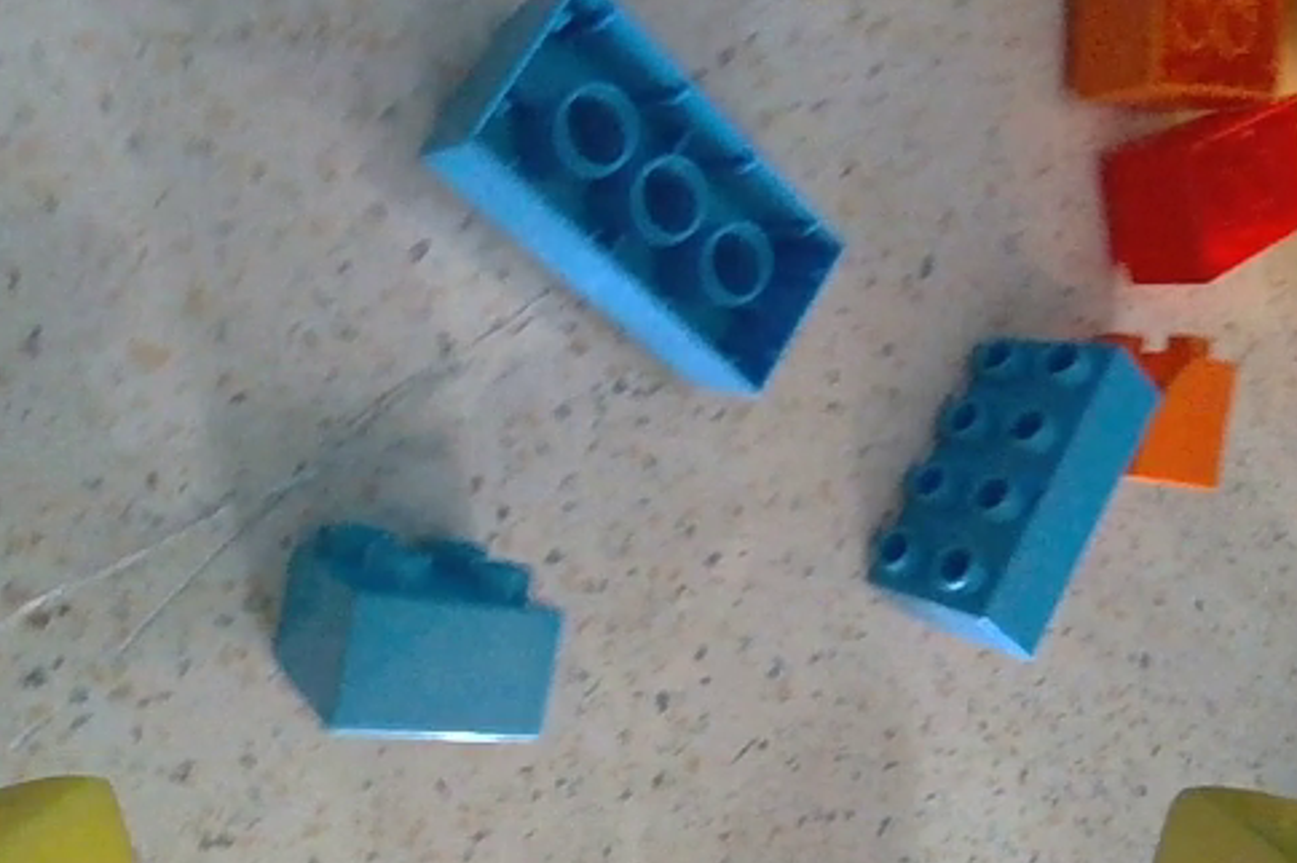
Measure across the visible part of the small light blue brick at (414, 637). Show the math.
Actual span ≈ 4.3 cm
Edges: (279, 617), (557, 660)
Apparent span = sqrt((557 - 279)^2 + (660 - 617)^2) = 281 px
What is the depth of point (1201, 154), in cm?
22.7
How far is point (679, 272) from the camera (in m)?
0.17
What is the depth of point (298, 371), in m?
0.16
